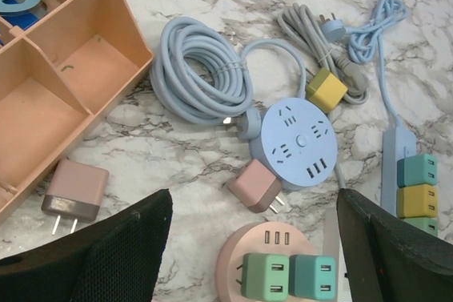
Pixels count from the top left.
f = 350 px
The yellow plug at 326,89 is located 0.321 m from the end effector's fingertips.
